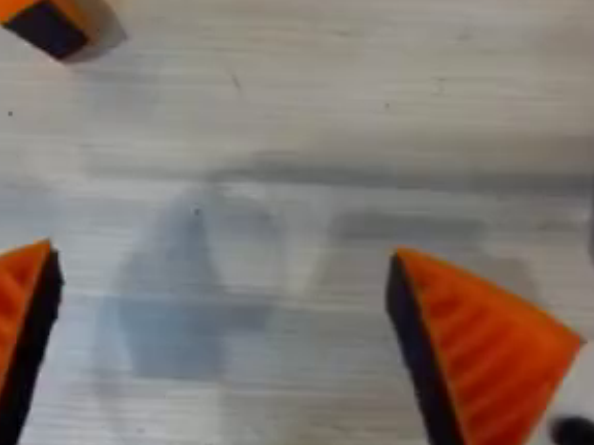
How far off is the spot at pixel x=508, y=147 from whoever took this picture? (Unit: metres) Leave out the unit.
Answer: 0.351
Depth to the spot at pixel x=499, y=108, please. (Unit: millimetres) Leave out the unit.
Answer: 350
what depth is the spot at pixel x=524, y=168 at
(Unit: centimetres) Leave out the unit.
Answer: 35.2
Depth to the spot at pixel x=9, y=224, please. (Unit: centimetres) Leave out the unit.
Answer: 33.8
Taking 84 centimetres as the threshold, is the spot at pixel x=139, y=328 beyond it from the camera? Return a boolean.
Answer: false
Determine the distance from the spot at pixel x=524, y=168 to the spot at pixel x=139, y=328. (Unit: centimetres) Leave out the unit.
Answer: 18.7
